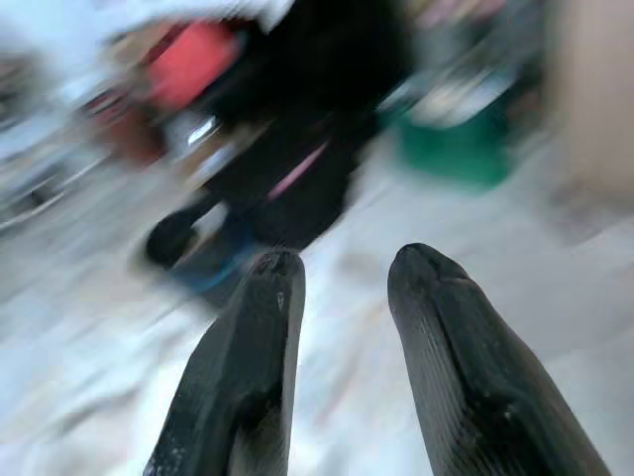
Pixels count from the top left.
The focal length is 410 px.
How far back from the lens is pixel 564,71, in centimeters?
88.4 cm
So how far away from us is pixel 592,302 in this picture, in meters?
0.886 m
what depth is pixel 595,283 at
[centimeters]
91.3 cm
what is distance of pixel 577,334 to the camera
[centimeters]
85.8 cm
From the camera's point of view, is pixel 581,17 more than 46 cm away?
Yes
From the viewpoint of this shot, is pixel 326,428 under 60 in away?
Yes
